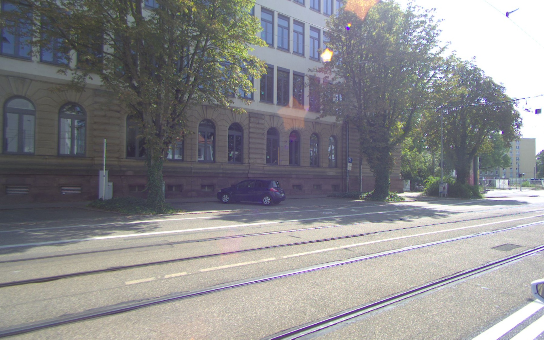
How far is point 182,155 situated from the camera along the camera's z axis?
18.9 metres

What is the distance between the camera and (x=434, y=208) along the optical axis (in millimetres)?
13836

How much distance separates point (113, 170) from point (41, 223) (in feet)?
26.9

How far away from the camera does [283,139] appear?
23155 millimetres

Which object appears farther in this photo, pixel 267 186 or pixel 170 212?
pixel 267 186

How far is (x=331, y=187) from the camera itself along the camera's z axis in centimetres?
2650

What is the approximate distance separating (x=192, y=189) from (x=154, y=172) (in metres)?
6.52

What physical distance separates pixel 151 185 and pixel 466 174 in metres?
30.6

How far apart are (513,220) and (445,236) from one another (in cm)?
515

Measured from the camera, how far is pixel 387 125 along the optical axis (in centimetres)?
2058

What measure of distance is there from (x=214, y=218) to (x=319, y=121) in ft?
58.6

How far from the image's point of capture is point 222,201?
626 inches

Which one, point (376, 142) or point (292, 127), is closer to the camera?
point (376, 142)

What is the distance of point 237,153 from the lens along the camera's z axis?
899 inches

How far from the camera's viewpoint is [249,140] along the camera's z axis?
2141 cm

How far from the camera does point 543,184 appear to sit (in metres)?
59.5

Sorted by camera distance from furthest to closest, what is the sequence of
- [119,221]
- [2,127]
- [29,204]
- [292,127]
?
1. [292,127]
2. [2,127]
3. [29,204]
4. [119,221]

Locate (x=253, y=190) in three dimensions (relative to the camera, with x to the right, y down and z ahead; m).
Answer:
(-1.16, 1.02, 15.81)

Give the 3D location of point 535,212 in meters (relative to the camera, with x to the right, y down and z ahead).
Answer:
(11.76, 1.76, 12.54)

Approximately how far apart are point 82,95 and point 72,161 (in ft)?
11.9

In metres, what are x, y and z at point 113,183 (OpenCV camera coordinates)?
(-9.44, 0.66, 16.40)

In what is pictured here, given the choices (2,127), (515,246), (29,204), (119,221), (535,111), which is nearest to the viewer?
(515,246)

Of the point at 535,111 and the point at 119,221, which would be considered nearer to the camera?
the point at 119,221
